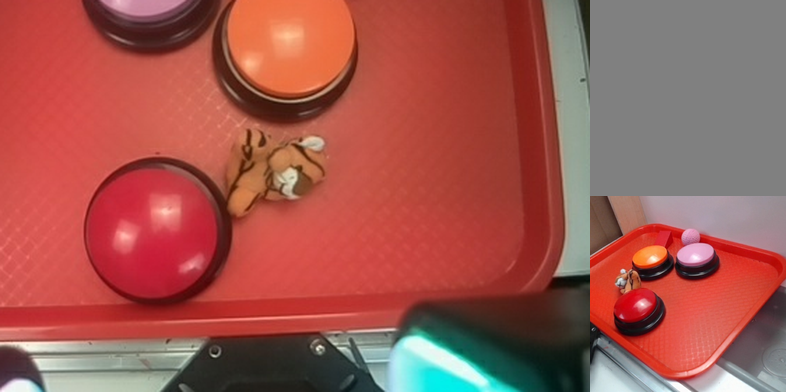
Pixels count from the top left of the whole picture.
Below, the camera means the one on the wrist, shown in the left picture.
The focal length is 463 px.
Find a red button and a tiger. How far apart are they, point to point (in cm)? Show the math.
Red button: at (153, 230), depth ≈ 24.3 cm
Tiger: at (276, 170), depth ≈ 24.9 cm
Offset across the image ≈ 7.2 cm
Depth offset = 24.9 - 24.3 = 0.6 cm
Straight-line distance = sqrt(offset across the image^2 + depth offset^2) = sqrt(7.2^2 + 0.6^2) = 7.2 cm
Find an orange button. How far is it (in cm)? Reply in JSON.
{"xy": [287, 39], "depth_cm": 25.2}
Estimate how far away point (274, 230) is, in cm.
28.1
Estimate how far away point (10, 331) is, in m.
0.263
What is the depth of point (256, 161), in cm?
25.1
